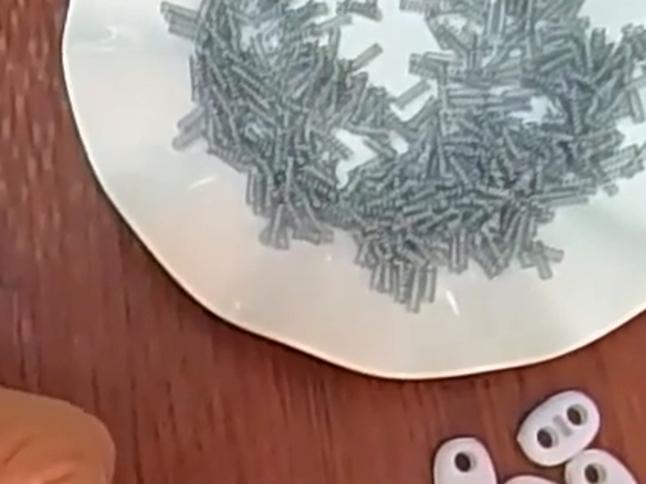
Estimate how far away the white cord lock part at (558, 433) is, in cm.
26.9
